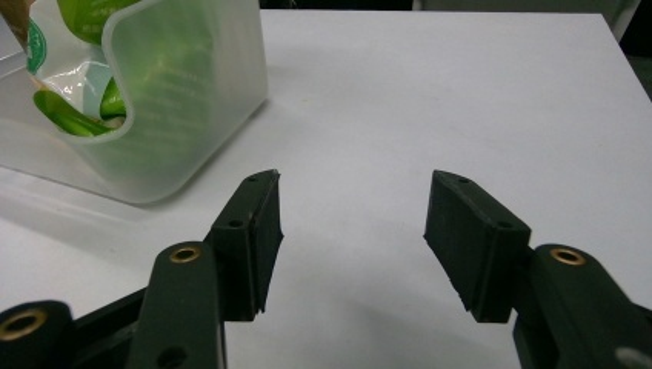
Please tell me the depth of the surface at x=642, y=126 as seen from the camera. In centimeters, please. ~19.1 centimeters
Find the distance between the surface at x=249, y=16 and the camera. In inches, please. ~7.7 inches
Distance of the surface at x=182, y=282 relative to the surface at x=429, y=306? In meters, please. ~0.097 meters
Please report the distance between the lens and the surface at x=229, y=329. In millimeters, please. ~127 millimeters
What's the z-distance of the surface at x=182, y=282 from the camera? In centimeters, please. ~6.2 centimeters
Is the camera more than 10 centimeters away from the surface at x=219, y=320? No
